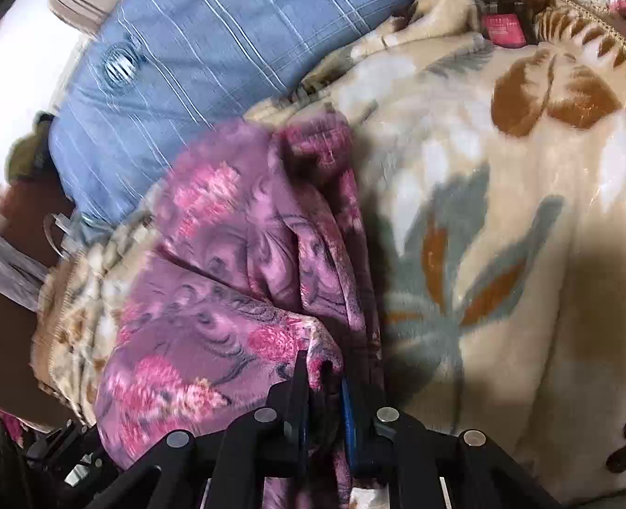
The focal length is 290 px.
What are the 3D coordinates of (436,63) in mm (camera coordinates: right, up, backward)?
(115, 187, -211)

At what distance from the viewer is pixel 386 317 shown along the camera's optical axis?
0.451 ft

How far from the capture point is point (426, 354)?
119 mm

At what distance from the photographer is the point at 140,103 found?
1.435 feet

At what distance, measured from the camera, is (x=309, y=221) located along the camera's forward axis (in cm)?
13.5

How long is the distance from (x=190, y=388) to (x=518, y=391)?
0.463ft

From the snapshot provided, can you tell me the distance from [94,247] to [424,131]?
740 millimetres

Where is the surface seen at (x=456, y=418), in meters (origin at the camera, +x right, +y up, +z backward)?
(0.063, -0.070, -0.098)

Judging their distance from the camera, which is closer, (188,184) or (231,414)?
(231,414)

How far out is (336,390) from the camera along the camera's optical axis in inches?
3.81

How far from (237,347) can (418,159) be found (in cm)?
14.7

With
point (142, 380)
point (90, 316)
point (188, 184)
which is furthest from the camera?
point (90, 316)

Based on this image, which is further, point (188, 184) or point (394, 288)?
point (188, 184)

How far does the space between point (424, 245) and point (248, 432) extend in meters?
0.12

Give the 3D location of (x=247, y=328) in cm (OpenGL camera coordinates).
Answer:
(-2.9, -3.2, -12.2)

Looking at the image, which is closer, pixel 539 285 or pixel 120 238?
pixel 539 285

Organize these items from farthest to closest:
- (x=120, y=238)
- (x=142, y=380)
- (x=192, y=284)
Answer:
(x=120, y=238), (x=192, y=284), (x=142, y=380)

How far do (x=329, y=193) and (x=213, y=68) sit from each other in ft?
1.28

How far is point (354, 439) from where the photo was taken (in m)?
0.07

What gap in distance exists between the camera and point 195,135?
46.5cm

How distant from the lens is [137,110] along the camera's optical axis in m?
0.45

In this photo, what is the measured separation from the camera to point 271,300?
0.442 ft

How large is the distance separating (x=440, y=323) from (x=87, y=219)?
88.7 centimetres
